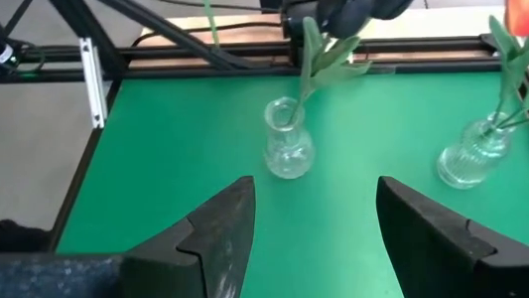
Q1. Sorting detections by x descending, would the green leaf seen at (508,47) come after or before an object sitting exactly at the image centre? Answer in JSON.
A1. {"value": "before"}

Q2. Suppose a toy car drives from the green leaf straight to the photo's left side. Does it have to cross the middle of the photo? Answer in JSON.
A2. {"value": "yes"}

